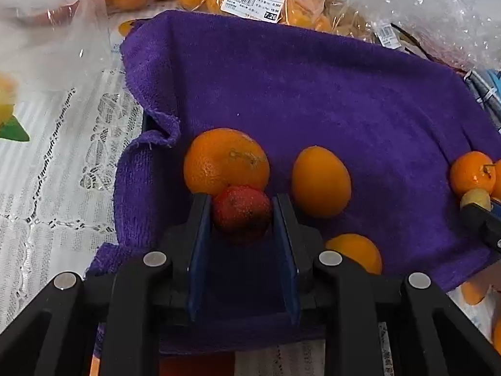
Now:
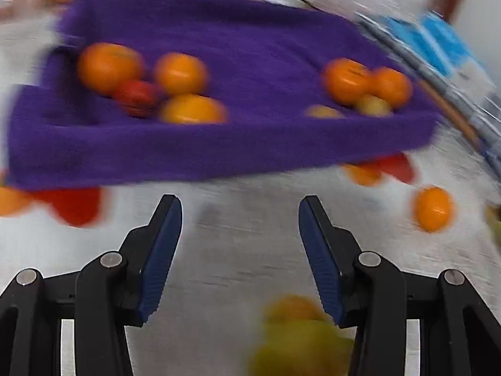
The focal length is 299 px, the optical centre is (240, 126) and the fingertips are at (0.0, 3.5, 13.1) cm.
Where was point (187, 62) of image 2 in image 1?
[328, 165]
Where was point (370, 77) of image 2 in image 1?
[494, 174]
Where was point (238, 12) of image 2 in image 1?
[350, 57]
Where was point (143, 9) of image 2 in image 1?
[242, 44]
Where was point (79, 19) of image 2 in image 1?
[163, 66]
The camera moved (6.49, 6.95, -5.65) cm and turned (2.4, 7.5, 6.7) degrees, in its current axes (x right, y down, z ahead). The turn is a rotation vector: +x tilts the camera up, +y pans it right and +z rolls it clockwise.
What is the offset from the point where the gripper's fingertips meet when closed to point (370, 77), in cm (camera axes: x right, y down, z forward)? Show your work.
Same point in image 1: (494, 174)
Lens distortion: too large to triangulate
Depth ≈ 25.4 cm
Right of the camera ≈ 11.9 cm
Down from the camera ≈ -4.5 cm
Offset = (right, down, depth) − fingertips = (11.9, -4.5, 25.4) − (0.0, 3.5, 13.1) = (11.9, -8.0, 12.3) cm
Between the fingers? no
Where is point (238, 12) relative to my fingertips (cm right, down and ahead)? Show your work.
Same point in image 1: (350, 57)
Lens distortion: too large to triangulate
Depth ≈ 32.8 cm
Right of the camera ≈ -0.3 cm
Down from the camera ≈ -13.2 cm
Offset = (right, down, depth) − fingertips = (-0.3, -13.2, 32.8) − (0.0, 3.5, 13.1) = (-0.3, -16.7, 19.7) cm
Between the fingers? no
